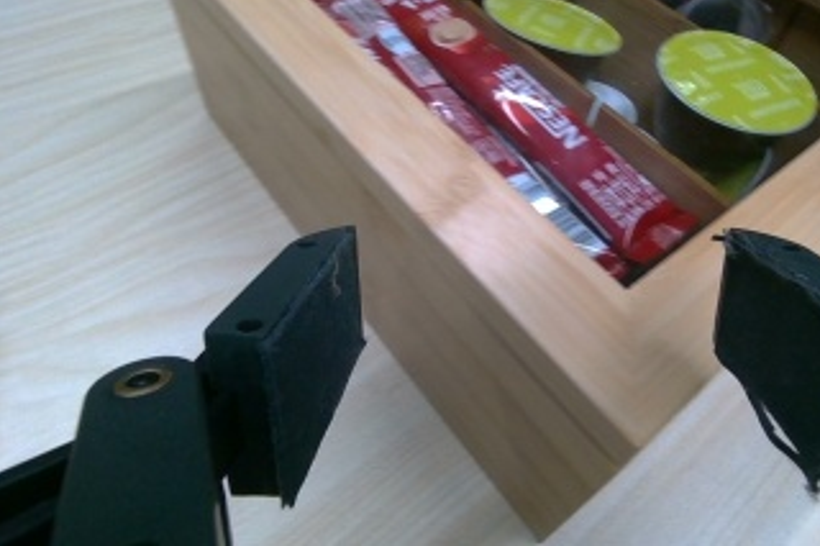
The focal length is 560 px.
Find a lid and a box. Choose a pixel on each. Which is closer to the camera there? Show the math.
Lid: at (736, 83), depth ≈ 17.9 cm
Box: at (557, 360), depth ≈ 10.8 cm
Depths: 10.8 < 17.9
Closer: box
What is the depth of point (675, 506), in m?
0.176
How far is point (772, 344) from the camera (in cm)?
8.2
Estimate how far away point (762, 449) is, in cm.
19.1
